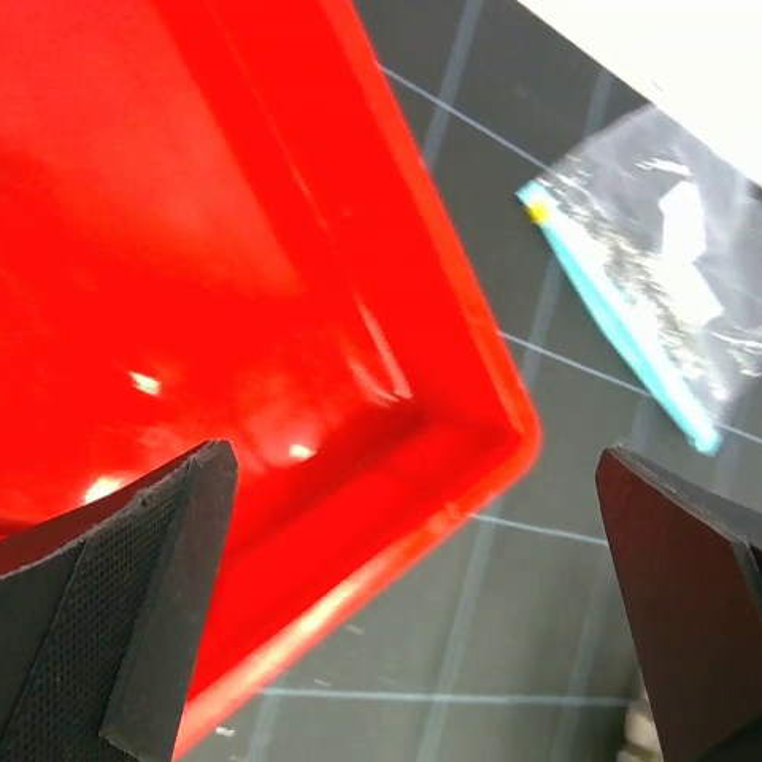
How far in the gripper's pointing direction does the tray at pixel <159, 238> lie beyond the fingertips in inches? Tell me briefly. About 5.6 in along the axis.
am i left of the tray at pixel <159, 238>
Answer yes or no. No.
